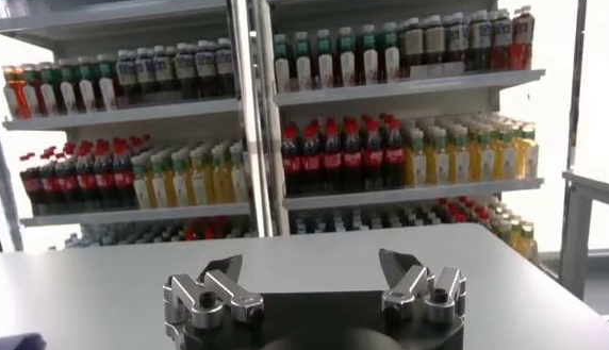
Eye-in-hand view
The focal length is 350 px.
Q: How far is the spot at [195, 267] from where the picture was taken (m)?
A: 0.605
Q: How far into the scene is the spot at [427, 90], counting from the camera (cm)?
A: 116.0
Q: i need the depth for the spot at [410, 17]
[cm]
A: 145.0
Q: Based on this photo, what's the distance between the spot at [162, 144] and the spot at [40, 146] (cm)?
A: 71.9
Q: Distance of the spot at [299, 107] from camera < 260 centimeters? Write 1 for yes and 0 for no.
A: 1
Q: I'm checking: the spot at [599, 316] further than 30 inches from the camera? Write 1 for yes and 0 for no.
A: 0
